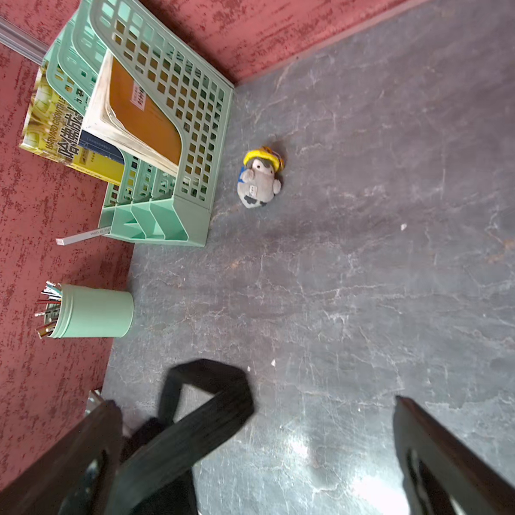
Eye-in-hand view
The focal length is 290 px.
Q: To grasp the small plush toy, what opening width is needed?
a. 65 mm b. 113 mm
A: a
